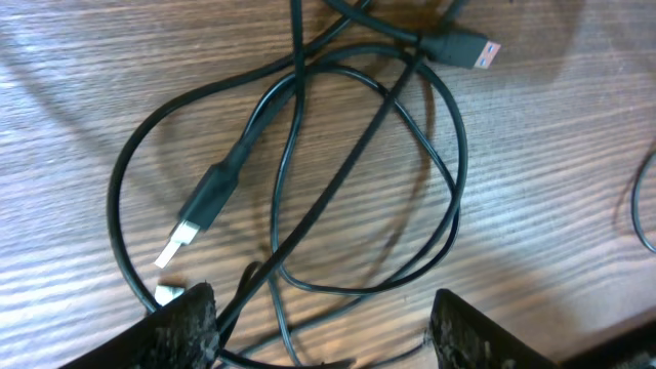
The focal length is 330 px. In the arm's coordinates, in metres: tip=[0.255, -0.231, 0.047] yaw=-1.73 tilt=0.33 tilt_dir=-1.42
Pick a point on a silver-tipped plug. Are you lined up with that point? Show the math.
Silver-tipped plug: pixel (186, 231)
Going straight down, the gripper lands at: (284, 215)
Offset right in the picture ≈ -0.040 m
Offset up in the picture ≈ 0.002 m
Picture right, in the arm's axes = (cos(yaw), sin(yaw)) = (cos(-1.73), sin(-1.73)) = (-0.159, -0.987)
Picture up, in the arm's axes = (-sin(yaw), cos(yaw)) = (0.987, -0.159)
Move = offset right × picture right + offset up × picture up = -0.040 × (-0.159, -0.987) + 0.002 × (0.987, -0.159) = (0.008, 0.039) m
New position = tip + move = (0.255, -0.231) + (0.008, 0.039) = (0.263, -0.192) m
Length of the move = √(0.008² + 0.039²) = 0.040 m
Lined up (within 0.02 m)? 0.040 ≥ 0.02, so no
